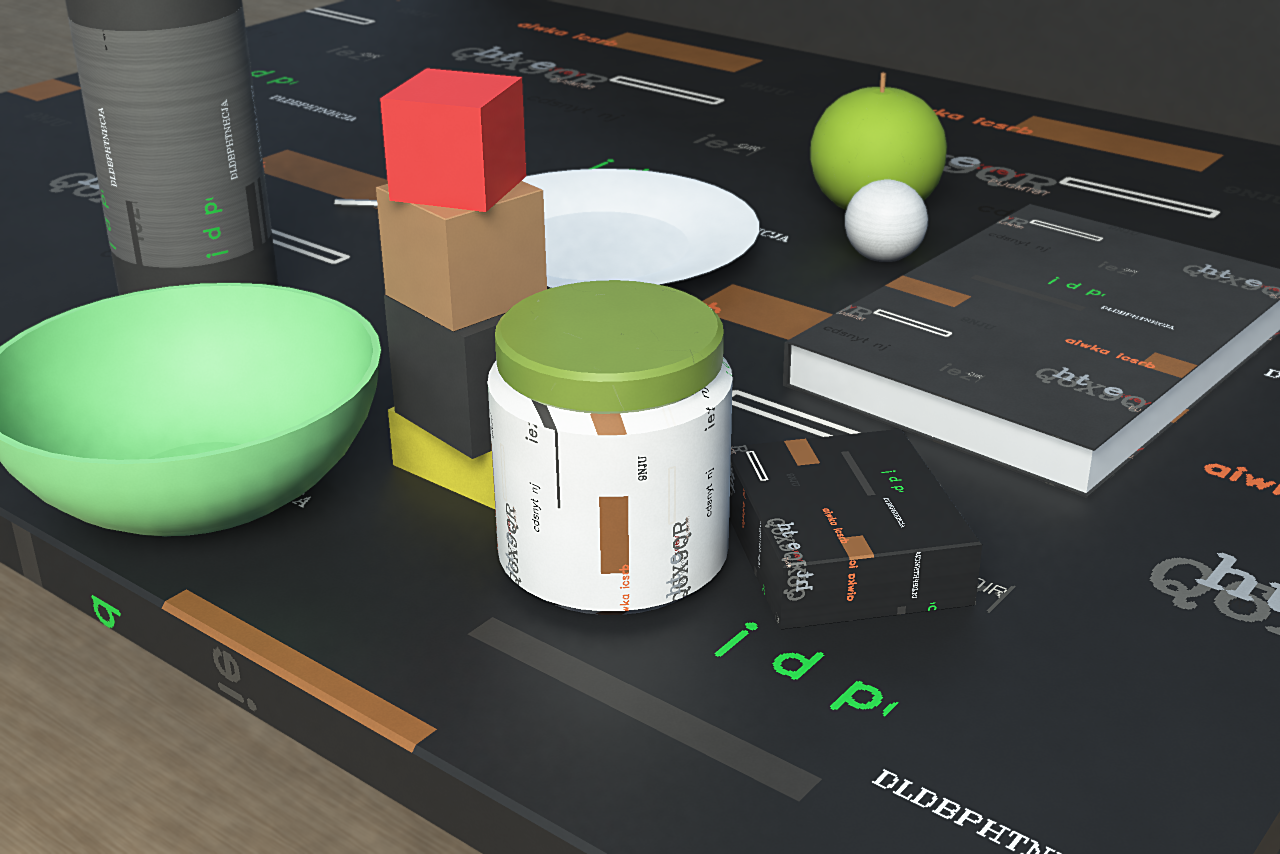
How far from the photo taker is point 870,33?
1.192 meters

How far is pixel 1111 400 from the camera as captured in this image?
65.1cm

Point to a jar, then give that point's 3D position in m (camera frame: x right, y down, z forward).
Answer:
(611, 445), at (-0.009, 0.006, 0.520)

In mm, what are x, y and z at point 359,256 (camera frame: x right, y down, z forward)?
(-150, -91, 847)

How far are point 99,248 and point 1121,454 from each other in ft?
1.786

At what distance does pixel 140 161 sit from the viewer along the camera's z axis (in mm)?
710

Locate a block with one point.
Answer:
(463, 256)

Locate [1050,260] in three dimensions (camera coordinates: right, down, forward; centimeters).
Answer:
(20.1, -8.2, 77.8)

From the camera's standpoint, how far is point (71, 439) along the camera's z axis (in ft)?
2.105

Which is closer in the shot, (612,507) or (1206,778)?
(1206,778)

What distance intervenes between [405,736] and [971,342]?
1.063 ft

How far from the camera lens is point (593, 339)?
21.09 inches

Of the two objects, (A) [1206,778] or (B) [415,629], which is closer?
(A) [1206,778]

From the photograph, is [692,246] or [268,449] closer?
[268,449]

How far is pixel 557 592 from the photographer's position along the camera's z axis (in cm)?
55.4

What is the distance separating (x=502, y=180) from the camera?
22.77 inches

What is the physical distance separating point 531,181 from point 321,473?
1.140 feet

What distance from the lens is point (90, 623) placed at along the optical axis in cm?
202.2
